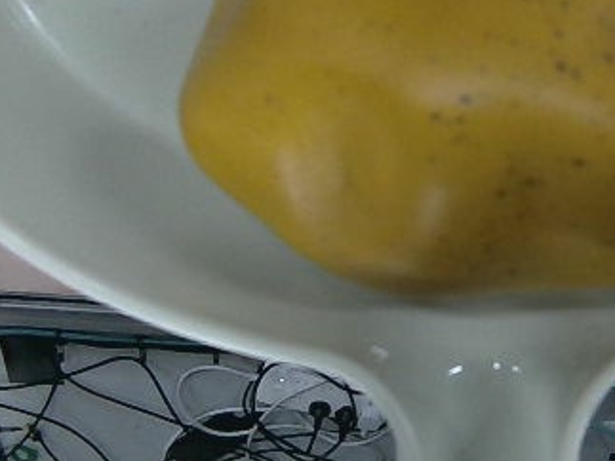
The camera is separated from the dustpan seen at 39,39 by 18.5 centimetres.
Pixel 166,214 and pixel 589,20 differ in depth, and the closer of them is pixel 589,20.
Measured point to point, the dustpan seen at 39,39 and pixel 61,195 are 4.3 centimetres apart.
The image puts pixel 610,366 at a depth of 13.4 centimetres.
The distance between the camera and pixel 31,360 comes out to 146.2 centimetres.
